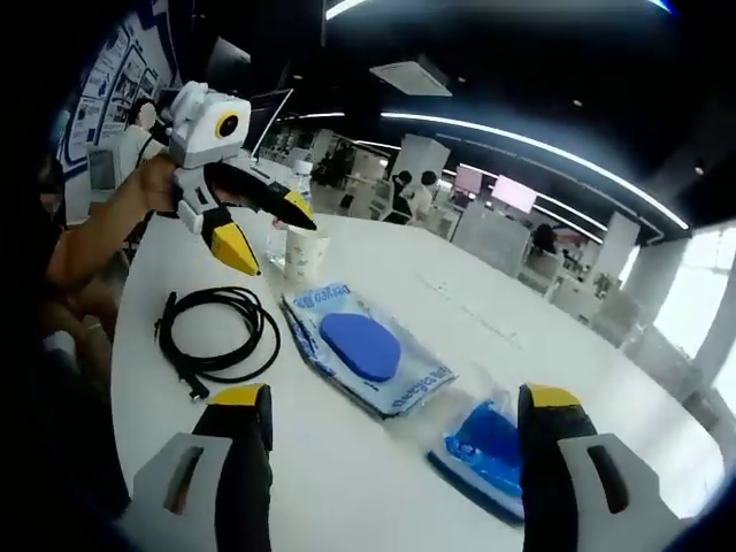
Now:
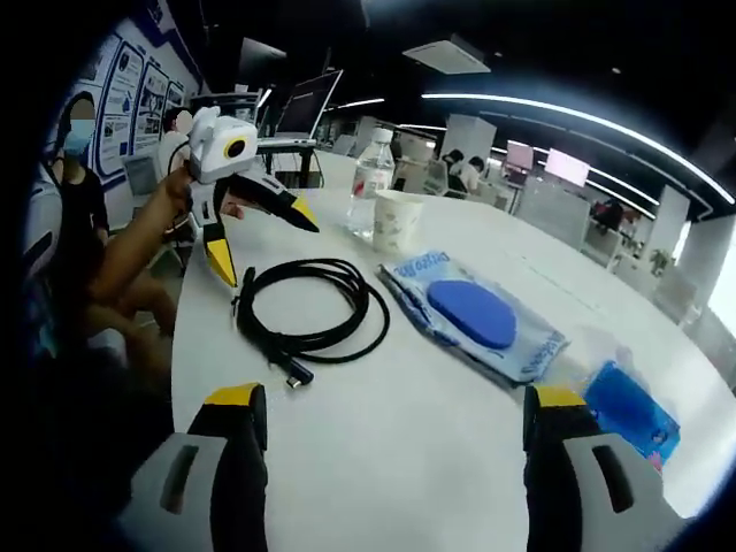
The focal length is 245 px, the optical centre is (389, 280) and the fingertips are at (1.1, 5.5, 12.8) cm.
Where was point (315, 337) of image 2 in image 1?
[213, 359]
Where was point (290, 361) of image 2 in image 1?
[193, 378]
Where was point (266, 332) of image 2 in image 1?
[178, 353]
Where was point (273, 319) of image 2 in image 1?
[185, 341]
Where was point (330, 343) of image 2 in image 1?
[226, 365]
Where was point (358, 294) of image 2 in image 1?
[255, 323]
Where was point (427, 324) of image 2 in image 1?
[310, 355]
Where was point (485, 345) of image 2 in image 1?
[364, 377]
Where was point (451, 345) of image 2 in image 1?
[328, 375]
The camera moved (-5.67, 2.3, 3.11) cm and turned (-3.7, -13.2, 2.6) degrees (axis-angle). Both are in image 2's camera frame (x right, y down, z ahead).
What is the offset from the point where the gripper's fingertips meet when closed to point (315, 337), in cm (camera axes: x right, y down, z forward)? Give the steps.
Same point in image 1: (213, 359)
Lens distortion: too large to triangulate
Depth by eye ≈ 16.9 cm
Right of the camera ≈ -5.4 cm
Down from the camera ≈ 4.1 cm
Offset = (right, down, depth) − fingertips = (-5.4, 4.1, 16.9) − (1.1, 5.5, 12.8) = (-6.5, -1.4, 4.1) cm
Is that point where the fingertips would close? no
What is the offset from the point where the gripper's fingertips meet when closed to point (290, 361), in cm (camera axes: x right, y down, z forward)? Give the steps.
Same point in image 1: (193, 378)
Lens distortion: too large to triangulate
Depth by eye ≈ 15.2 cm
Right of the camera ≈ -6.8 cm
Down from the camera ≈ 5.6 cm
Offset = (right, down, depth) − fingertips = (-6.8, 5.6, 15.2) − (1.1, 5.5, 12.8) = (-7.9, 0.1, 2.4) cm
Is that point where the fingertips would close? no
